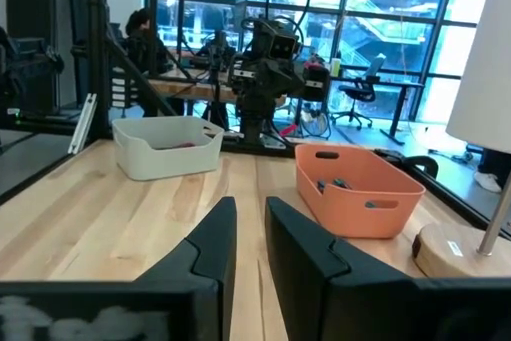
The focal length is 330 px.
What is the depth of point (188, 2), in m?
3.651
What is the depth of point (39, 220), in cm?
43.0
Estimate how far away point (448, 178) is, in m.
3.129
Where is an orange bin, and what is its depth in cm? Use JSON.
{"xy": [366, 210], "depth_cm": 43.0}
